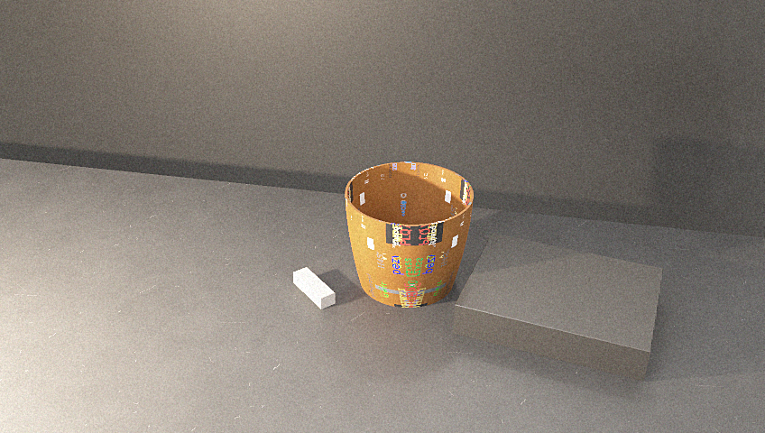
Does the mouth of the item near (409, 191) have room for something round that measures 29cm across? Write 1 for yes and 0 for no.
0
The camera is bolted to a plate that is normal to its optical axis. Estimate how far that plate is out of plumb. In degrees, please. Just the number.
32
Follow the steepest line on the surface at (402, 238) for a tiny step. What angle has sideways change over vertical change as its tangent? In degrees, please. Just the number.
3
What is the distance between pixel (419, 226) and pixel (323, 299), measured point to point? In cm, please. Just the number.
17
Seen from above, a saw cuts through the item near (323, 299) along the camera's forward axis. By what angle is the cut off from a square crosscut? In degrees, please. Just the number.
54
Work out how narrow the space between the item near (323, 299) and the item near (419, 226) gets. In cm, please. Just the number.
4
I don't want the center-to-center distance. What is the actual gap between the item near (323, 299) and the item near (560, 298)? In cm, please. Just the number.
16
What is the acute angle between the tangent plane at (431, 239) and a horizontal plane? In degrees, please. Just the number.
86
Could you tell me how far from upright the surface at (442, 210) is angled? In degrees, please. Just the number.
7
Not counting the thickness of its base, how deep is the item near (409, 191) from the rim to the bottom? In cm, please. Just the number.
14
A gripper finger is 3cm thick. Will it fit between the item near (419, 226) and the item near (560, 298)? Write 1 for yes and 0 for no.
0
